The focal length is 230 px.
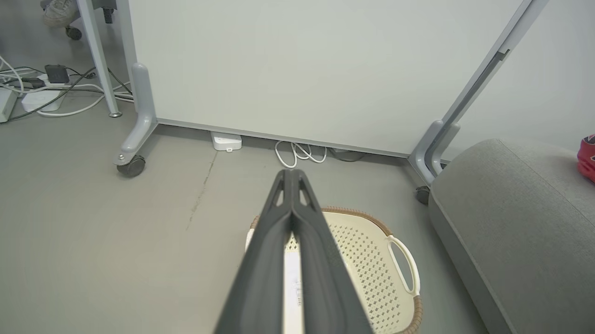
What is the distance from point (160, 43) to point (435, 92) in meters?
0.794

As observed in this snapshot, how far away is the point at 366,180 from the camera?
32.37 inches

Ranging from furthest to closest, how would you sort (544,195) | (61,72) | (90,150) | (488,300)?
(61,72) > (90,150) > (488,300) > (544,195)

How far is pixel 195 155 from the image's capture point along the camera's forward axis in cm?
72.2

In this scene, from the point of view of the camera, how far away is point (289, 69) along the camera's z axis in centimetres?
62.6

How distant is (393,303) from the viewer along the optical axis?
40.5cm

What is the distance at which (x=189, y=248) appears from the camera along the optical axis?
0.501 metres

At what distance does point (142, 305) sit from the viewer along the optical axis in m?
0.405

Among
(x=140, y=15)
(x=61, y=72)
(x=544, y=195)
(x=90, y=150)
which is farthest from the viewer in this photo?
(x=61, y=72)

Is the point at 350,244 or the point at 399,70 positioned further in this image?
the point at 399,70

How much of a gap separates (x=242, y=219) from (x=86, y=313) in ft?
1.094

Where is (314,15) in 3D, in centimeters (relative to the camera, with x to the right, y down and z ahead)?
(4.5, -35.0, 54.4)

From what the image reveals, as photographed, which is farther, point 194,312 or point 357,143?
point 357,143

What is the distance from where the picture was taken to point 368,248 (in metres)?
0.498

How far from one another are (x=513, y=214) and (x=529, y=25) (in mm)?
544

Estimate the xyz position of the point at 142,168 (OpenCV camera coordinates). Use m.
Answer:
(-0.426, 0.025, 0.622)

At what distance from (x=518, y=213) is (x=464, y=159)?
19.0cm

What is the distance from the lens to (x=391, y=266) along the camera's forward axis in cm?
43.7

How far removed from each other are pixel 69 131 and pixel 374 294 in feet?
3.139

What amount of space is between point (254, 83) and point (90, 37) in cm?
49.5

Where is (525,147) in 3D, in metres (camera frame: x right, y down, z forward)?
(0.518, -0.026, 0.490)

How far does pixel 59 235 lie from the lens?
1.490 feet
